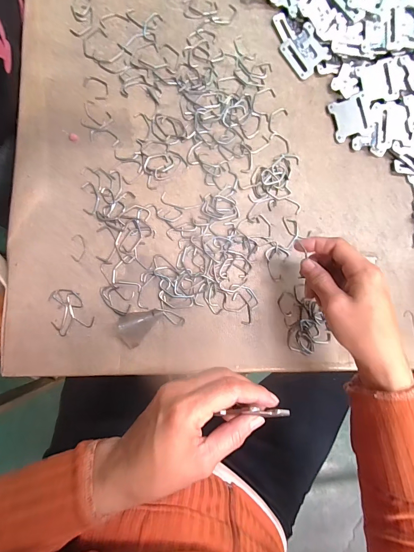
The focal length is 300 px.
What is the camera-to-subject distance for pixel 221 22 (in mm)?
376

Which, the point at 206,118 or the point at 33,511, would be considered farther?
the point at 206,118

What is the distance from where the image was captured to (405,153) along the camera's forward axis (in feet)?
1.213

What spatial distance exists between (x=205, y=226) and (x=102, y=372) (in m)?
0.194

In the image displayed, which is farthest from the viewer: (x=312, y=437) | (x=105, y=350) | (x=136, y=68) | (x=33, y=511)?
(x=312, y=437)

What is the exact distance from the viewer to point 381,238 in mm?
371

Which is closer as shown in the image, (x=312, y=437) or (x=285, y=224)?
(x=285, y=224)

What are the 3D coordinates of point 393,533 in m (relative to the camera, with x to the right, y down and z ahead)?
(0.145, 0.200, 0.237)

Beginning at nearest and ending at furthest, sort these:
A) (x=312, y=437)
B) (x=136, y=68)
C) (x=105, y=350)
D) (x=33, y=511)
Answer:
1. (x=33, y=511)
2. (x=105, y=350)
3. (x=136, y=68)
4. (x=312, y=437)

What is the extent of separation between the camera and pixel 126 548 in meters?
0.261

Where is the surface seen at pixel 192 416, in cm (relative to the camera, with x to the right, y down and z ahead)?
(-0.9, 9.4, 20.4)

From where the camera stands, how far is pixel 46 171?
32.8 centimetres

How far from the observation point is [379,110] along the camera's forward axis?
367mm

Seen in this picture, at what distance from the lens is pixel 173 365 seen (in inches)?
12.95

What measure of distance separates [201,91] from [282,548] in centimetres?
55.7

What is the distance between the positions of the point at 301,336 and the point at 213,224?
0.163m

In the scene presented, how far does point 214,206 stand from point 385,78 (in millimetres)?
259

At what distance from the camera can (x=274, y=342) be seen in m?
0.346

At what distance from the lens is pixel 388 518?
9.46 inches

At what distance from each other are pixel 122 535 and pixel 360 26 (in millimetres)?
589

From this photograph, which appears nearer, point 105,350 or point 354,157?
point 105,350

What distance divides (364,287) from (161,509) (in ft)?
0.905

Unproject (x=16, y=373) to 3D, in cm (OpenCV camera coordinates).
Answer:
(-19.4, 9.9, 31.0)
